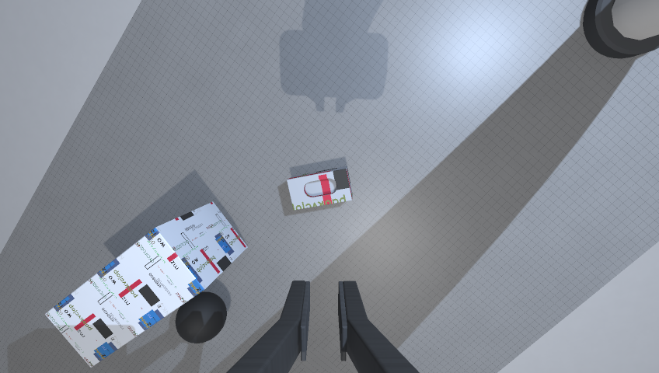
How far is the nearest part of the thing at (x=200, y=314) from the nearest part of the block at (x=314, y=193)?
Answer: Around 176 millimetres.
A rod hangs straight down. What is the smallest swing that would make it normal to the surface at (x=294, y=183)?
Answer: Around 0 deg.
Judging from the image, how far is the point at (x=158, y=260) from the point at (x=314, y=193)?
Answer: Around 187 millimetres.
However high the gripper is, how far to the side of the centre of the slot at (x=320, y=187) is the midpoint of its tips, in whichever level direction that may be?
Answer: Around 35 millimetres.
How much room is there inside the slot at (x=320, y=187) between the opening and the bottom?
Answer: Around 8 millimetres.
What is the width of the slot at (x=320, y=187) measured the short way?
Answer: Around 20 millimetres.
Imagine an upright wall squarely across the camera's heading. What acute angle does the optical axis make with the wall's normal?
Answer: Around 78 deg.
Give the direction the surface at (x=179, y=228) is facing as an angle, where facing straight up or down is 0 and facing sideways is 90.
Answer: Around 90 deg.
